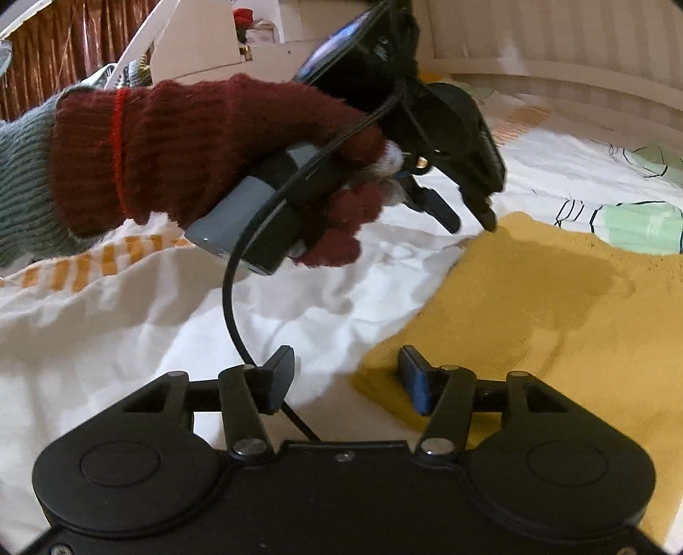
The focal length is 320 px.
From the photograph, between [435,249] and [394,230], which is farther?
[394,230]

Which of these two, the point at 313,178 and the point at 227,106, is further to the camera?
the point at 313,178

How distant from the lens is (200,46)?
21.73 inches

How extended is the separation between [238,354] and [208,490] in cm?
13.9

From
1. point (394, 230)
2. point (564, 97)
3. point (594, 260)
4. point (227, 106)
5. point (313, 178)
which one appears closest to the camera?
point (227, 106)

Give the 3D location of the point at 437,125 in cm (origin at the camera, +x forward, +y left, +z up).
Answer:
(13.6, -4.4, 7.4)

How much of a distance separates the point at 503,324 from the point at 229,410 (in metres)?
0.15

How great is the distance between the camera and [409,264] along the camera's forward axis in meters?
0.24

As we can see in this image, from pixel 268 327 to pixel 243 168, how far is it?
10.9cm

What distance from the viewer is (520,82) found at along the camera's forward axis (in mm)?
819

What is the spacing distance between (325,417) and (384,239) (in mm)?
177

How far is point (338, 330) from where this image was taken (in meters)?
0.19

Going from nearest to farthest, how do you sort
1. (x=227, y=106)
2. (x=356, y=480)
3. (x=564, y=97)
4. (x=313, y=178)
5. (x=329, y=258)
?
(x=356, y=480), (x=227, y=106), (x=313, y=178), (x=329, y=258), (x=564, y=97)

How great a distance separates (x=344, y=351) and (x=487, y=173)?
13.0cm

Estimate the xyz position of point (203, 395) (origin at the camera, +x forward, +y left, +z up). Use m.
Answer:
(0.083, 0.042, -0.034)

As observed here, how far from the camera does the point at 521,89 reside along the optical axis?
82.9cm

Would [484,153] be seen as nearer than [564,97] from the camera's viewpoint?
Yes

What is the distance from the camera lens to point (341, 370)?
0.530 ft

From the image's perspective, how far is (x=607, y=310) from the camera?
0.512 ft

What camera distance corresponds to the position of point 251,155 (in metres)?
0.12

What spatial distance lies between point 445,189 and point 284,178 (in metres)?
0.29

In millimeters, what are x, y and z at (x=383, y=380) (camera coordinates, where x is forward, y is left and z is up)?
(144, -18, -47)

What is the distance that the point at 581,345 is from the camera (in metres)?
0.14
